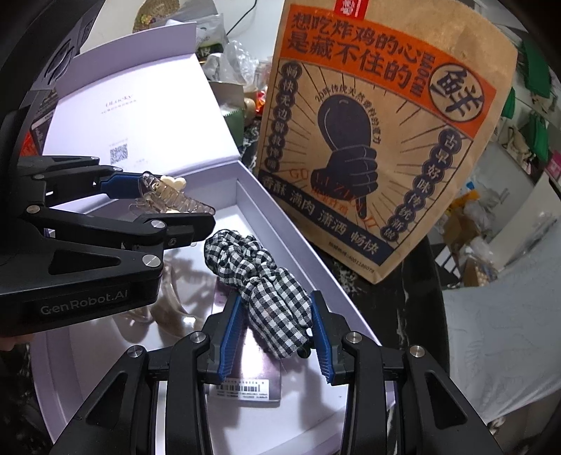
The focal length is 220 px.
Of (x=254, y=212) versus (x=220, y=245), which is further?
(x=254, y=212)

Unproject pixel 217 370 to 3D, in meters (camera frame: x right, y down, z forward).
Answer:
(-0.021, 0.046, 0.064)

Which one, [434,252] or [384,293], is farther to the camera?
[434,252]

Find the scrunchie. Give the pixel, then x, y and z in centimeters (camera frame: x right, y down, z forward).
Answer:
(266, 280), at (-0.5, 2.2, 11.2)

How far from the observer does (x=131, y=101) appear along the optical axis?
16.6 cm

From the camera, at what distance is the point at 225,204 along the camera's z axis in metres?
0.22

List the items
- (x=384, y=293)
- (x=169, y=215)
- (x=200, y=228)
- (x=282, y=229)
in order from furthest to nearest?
(x=384, y=293) → (x=282, y=229) → (x=200, y=228) → (x=169, y=215)

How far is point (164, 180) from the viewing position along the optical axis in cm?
13.1

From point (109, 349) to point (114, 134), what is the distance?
200 millimetres

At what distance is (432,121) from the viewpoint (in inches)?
3.37

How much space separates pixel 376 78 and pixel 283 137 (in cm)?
8.8

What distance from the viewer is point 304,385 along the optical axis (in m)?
0.13

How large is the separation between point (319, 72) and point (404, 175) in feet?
0.29

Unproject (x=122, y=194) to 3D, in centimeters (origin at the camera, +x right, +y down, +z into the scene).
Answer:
(-10.4, -3.0, 11.7)

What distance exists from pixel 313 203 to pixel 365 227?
4.8 centimetres

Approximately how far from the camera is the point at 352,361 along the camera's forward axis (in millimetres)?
68

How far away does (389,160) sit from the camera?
4.70 inches

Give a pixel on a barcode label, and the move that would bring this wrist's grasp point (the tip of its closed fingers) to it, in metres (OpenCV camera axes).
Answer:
(245,388), offset (-0.020, 0.057, -0.018)

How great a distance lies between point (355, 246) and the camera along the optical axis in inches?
6.96
